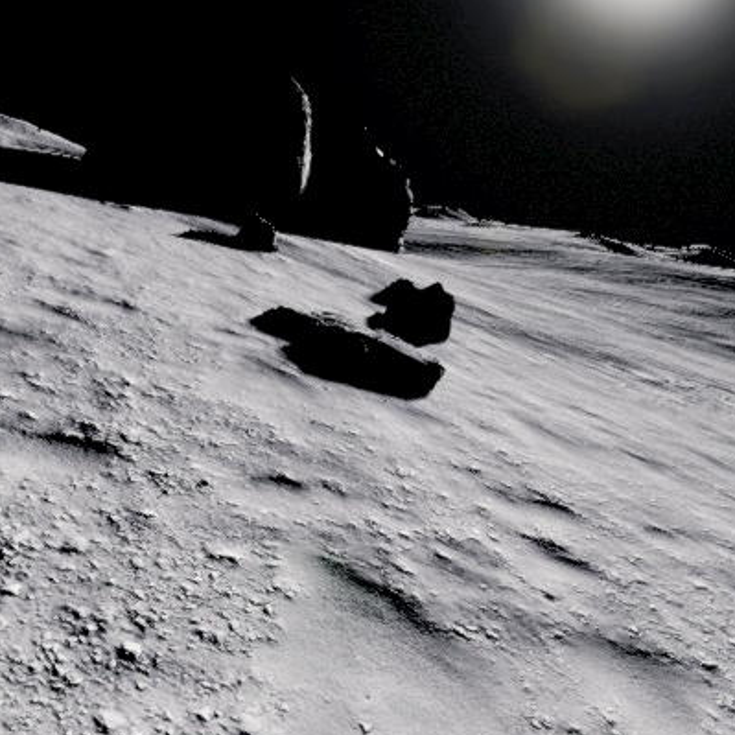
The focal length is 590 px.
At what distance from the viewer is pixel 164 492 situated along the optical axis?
13.4 feet

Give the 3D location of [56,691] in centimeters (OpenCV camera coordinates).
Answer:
(-116, 123, 258)

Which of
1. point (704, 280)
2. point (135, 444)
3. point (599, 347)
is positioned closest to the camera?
point (135, 444)

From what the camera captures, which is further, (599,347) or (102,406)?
(599,347)

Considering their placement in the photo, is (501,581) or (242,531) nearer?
(242,531)

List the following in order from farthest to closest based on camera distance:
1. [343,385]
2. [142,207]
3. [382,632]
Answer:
[142,207]
[343,385]
[382,632]

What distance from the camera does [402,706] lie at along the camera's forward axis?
2.91 m

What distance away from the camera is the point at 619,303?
134 ft

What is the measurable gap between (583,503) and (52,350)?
18.0 feet

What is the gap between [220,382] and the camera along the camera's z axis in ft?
21.0

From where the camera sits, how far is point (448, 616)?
12.0 feet

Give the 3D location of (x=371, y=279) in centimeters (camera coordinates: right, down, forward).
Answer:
(25, -335, 2187)

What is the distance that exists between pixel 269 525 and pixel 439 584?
117 centimetres

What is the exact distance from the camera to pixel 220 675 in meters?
2.83

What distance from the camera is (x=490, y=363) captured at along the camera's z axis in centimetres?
1310

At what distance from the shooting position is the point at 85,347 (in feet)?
20.5

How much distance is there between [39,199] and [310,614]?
1415 centimetres

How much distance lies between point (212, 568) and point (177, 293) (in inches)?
272

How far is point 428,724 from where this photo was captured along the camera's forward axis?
9.34 ft

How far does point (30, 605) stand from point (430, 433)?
459cm

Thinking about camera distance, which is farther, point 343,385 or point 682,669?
point 343,385

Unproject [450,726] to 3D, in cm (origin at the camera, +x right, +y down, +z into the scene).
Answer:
(41, 166, 287)

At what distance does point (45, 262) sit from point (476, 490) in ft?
23.2
